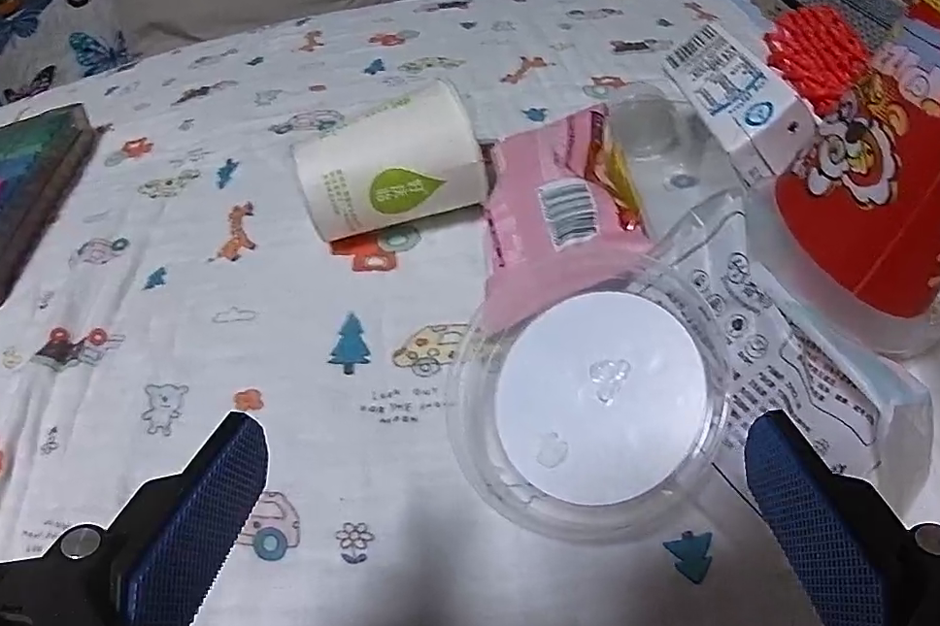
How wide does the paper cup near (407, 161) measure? about 0.055 meters
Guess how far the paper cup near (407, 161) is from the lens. about 0.265 meters
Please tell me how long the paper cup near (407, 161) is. about 0.082 meters
